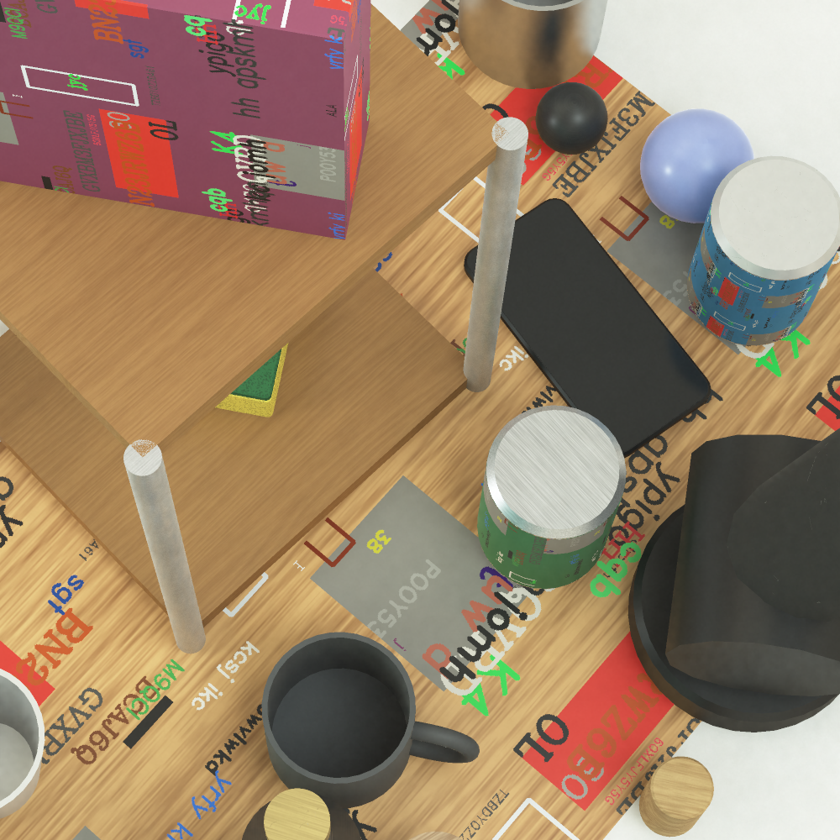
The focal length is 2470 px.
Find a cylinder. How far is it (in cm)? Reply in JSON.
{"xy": [676, 796], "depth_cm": 129.6}
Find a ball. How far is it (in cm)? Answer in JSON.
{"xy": [571, 118], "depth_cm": 144.1}
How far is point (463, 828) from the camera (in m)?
1.35
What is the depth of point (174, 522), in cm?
114.8
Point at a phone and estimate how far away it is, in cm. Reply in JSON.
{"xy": [594, 329], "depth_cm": 143.4}
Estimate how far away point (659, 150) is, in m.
1.42
